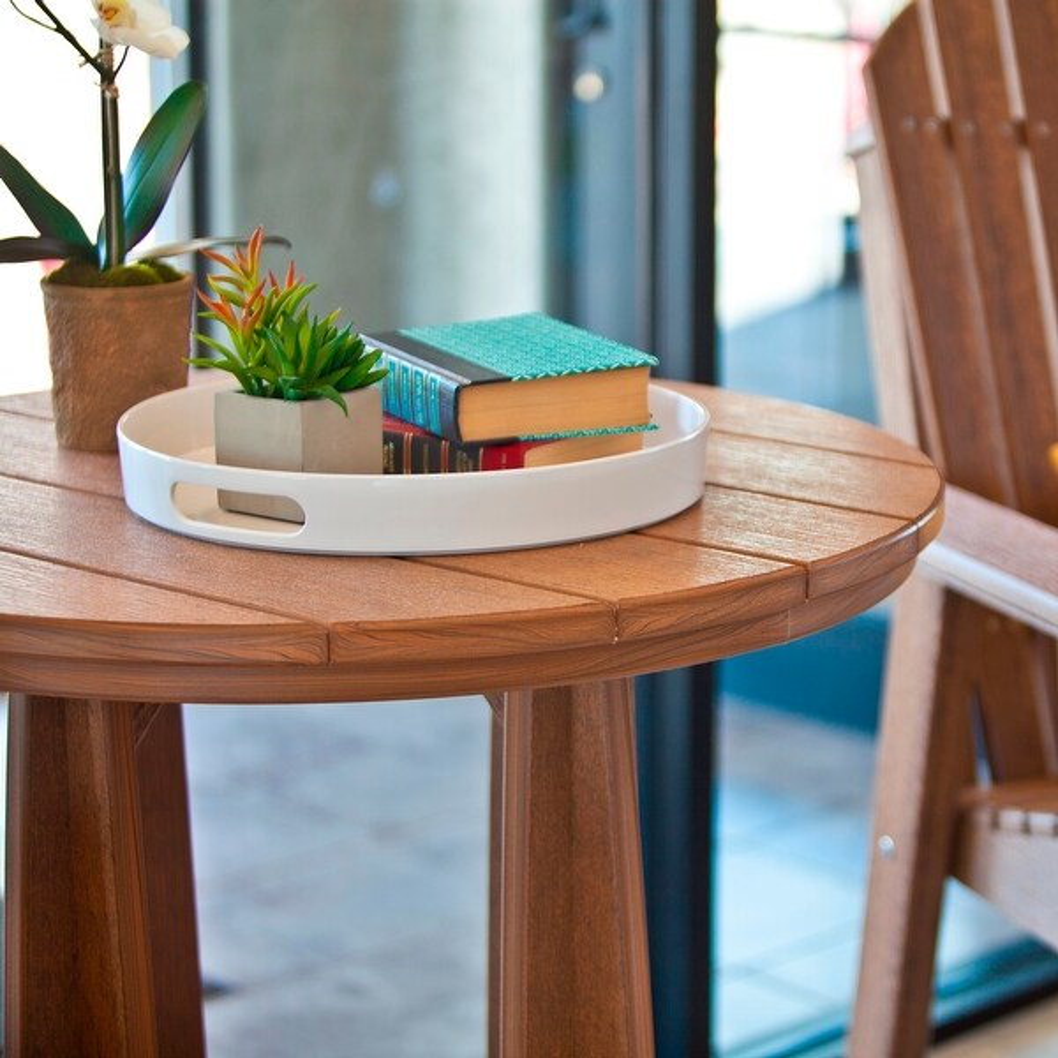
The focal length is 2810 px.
Would you mind estimating how wide the square gray pot at pixel [295, 443] is? -> 0.09 m
Longest side of the white serving tray — how long? -> 0.41 m
Does the terracotta plant pot at pixel [113, 353] fit in 0.085 m of space side to side? Write 1 for yes and 0 for no. -> 0
